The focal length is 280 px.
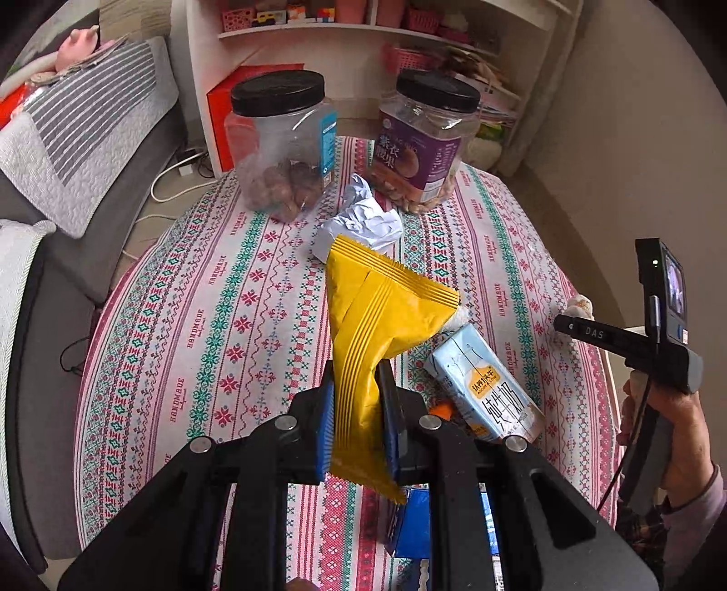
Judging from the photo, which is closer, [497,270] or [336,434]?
[336,434]

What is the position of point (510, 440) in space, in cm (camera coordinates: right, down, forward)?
(4.3, 3.9, 6.3)

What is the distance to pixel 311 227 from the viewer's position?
310mm

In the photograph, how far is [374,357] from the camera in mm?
105

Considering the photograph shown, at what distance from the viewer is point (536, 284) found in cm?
30.0

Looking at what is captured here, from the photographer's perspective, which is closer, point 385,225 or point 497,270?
point 385,225

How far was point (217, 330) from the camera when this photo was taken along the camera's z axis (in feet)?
0.780

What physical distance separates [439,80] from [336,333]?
29.1cm

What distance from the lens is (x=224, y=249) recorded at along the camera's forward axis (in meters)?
0.291

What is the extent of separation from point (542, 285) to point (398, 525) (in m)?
0.314

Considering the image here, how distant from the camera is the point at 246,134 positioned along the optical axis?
0.217 m

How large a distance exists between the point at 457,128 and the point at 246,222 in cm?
26.5

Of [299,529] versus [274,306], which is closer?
[299,529]

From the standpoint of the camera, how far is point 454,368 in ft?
0.690

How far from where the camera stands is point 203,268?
0.274 meters

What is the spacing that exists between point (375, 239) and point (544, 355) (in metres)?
0.220

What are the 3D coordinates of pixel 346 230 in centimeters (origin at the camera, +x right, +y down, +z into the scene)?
(-1.0, -6.1, 23.8)
